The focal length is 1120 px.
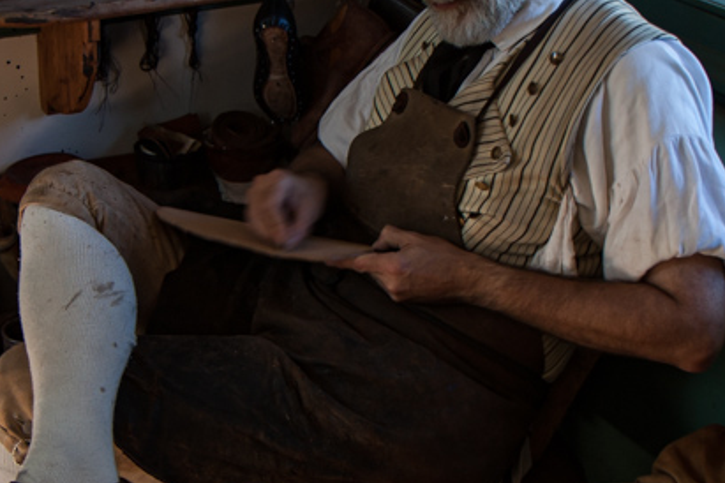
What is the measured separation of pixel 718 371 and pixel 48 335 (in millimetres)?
1070

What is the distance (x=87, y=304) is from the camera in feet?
5.61

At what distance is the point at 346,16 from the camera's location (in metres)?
2.68

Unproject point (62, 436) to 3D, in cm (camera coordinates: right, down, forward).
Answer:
(-44, 29, 161)

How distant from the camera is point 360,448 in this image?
174cm

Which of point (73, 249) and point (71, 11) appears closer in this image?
point (73, 249)

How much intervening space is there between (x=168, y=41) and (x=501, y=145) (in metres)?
1.43

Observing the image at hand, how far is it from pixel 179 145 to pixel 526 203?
4.19 feet

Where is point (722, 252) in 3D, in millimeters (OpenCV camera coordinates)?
(496, 17, 1639)

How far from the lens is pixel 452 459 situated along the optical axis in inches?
69.8

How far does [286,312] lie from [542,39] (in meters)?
0.62

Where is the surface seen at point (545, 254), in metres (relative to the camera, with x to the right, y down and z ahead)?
(0.28, 0.02, 1.80)

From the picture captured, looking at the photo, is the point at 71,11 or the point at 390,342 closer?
the point at 390,342

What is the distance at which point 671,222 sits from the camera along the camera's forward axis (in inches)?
64.6

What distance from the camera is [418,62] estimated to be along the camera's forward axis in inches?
80.5

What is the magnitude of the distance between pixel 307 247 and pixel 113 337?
0.39 m

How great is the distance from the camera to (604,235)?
5.80 feet

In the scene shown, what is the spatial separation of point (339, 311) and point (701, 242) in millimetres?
599

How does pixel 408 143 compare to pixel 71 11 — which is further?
pixel 71 11

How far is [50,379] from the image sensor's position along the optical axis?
1630 millimetres

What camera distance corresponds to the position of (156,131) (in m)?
2.86

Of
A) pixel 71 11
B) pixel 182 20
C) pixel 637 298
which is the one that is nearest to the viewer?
pixel 637 298

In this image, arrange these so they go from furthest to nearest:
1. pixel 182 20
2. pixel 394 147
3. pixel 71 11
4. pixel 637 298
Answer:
pixel 182 20
pixel 71 11
pixel 394 147
pixel 637 298
